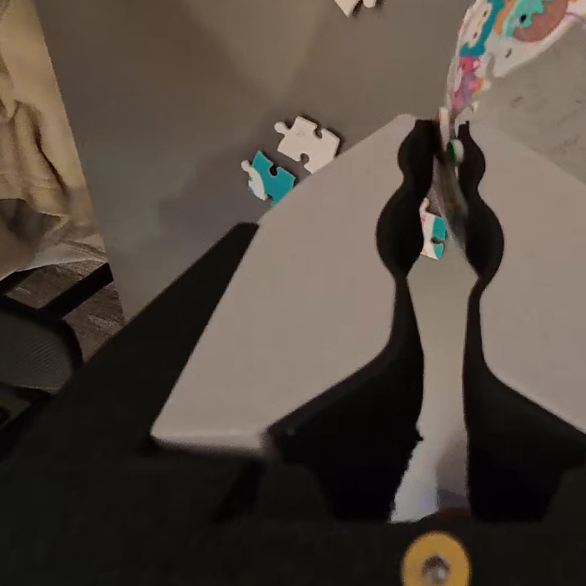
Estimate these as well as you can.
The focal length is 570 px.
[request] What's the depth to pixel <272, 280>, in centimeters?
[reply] The depth is 8.8 centimeters.
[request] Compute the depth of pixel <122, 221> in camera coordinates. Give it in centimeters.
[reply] I'd estimate 41.2 centimeters.
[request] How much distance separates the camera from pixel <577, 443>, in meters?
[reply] Pixel <577, 443> sits about 0.062 meters away.
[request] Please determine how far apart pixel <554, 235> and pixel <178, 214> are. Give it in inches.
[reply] Somewhere around 12.4 inches.
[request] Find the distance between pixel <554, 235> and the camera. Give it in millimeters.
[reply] About 84 millimeters from the camera.
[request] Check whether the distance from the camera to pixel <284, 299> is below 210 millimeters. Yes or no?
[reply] yes
